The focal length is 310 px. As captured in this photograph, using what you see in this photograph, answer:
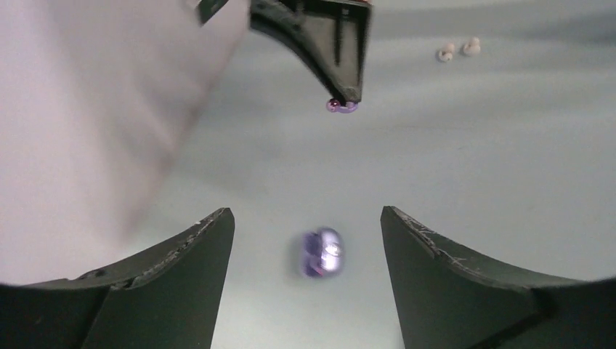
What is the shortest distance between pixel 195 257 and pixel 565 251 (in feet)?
1.24

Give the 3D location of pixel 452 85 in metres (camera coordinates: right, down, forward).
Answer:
(0.210, -0.132, 0.457)

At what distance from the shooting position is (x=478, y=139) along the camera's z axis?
408mm

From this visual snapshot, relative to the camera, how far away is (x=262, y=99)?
0.60 metres

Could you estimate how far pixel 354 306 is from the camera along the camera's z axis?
14.74 inches

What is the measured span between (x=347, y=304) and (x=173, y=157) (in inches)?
17.56

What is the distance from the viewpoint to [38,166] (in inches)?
17.79

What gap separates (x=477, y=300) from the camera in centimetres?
6.3

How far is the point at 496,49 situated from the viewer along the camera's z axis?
456 mm

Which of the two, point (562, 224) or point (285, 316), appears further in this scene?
point (285, 316)

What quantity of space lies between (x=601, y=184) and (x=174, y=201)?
608 mm

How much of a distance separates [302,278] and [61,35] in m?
0.49

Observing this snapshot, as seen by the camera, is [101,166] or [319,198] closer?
[319,198]

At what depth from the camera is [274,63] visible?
0.63 meters

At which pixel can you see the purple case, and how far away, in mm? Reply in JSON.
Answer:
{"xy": [322, 252], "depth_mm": 392}

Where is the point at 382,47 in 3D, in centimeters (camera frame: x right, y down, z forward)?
(12.6, -22.1, 54.2)

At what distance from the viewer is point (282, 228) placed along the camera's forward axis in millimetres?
458

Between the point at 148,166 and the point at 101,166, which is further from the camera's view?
the point at 148,166
